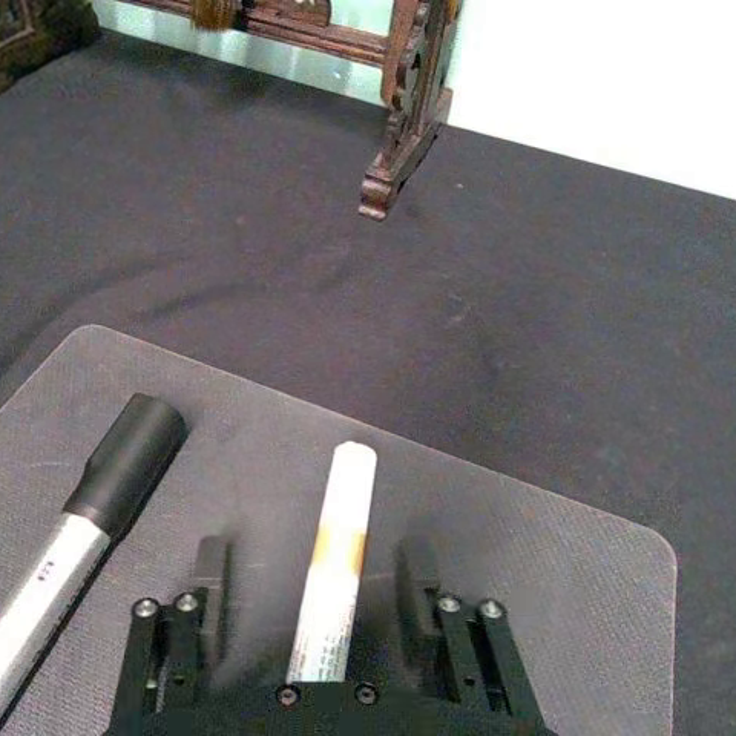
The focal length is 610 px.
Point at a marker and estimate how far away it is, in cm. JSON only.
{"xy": [341, 506], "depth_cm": 18.4}
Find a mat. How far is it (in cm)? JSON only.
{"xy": [535, 520], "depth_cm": 19.4}
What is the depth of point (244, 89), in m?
0.366
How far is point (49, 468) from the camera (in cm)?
20.4
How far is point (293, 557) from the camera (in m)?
0.186
